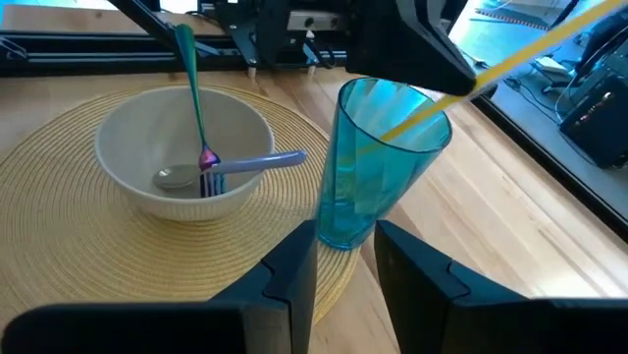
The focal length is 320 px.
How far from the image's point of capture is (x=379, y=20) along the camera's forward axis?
190mm

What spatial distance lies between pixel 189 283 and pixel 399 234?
0.780 ft

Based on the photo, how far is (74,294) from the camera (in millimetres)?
245

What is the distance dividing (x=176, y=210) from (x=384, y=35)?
20.1 cm

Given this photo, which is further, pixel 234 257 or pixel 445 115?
pixel 234 257

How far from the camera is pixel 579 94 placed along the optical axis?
2.640 m

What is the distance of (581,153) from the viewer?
237.5 centimetres

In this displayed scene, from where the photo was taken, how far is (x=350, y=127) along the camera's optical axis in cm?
22.0

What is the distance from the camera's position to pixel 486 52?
315.9 centimetres

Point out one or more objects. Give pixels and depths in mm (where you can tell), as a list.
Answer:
- lilac-handled spoon (256,162): 274 mm
- thin yellow stick (510,59)
- blue faceted cup (378,167): 227 mm
- white bowl (182,158): 354 mm
- green-handled fork (191,89): 327 mm

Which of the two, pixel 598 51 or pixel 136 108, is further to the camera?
pixel 598 51

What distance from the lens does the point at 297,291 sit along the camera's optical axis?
66 mm

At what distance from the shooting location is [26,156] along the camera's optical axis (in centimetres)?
31.3

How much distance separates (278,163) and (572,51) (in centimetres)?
420.2

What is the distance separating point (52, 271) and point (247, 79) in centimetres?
35.1

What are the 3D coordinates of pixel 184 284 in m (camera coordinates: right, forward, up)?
(-0.115, 0.271, -0.091)

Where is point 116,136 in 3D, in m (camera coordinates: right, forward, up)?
(-0.183, 0.283, 0.037)

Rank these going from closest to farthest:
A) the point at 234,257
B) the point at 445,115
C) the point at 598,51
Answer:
the point at 445,115 < the point at 234,257 < the point at 598,51
